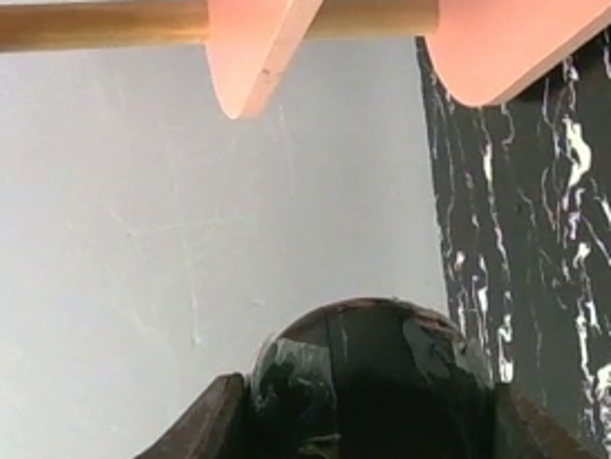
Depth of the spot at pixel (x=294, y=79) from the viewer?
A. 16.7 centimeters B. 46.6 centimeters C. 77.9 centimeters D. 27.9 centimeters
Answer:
C
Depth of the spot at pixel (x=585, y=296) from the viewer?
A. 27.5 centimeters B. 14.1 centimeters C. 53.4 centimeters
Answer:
C
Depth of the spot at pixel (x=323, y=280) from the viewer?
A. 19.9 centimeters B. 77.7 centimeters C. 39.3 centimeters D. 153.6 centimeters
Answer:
B
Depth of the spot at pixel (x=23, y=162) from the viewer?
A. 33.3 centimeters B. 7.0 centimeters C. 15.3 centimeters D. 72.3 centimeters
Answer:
D
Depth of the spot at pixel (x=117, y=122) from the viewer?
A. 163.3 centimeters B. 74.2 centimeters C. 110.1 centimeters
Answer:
B
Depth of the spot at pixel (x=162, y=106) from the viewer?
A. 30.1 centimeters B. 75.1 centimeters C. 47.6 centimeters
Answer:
B
